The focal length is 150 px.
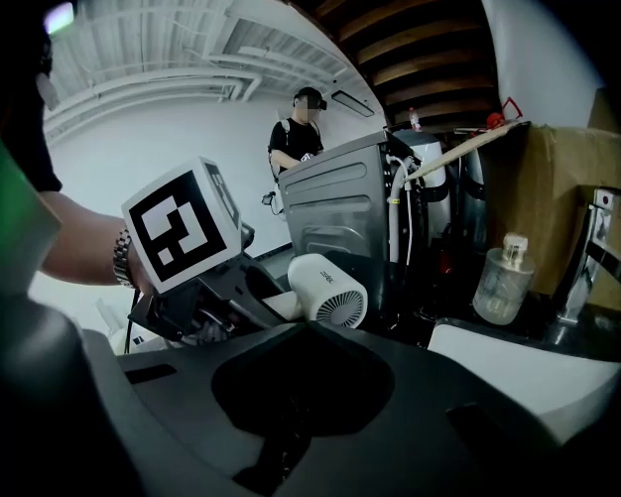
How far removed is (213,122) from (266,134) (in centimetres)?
70.3

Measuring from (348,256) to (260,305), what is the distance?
28.3 cm

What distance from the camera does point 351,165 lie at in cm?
39.6

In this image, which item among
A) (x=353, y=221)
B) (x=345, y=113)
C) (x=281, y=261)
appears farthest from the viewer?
(x=345, y=113)

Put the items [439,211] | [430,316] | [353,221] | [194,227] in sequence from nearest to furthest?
1. [194,227]
2. [430,316]
3. [353,221]
4. [439,211]

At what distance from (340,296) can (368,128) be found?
4164 mm

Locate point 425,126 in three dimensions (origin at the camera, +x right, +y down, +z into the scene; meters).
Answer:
(1.443, -1.529, 1.278)

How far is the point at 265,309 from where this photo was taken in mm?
123

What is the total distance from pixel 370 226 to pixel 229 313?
0.425 metres

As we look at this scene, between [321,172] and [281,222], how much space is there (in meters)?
1.639

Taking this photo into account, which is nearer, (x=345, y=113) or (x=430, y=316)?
(x=430, y=316)

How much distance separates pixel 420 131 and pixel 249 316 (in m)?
1.434

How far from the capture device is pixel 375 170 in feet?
1.158

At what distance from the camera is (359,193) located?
16.37 inches

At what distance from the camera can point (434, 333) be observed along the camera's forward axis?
0.426 feet

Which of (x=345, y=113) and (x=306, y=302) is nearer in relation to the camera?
(x=306, y=302)

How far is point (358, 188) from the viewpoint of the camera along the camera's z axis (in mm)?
411

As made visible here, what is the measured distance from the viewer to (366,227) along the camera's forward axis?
0.444 meters

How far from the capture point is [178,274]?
75mm

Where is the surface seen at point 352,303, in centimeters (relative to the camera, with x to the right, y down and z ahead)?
(4.4, 5.7, 14.8)

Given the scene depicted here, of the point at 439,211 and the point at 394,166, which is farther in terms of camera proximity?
the point at 439,211

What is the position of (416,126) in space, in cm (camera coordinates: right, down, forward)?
(79.1, -91.0, 78.7)

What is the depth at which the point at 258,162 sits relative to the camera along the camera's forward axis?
1.727m
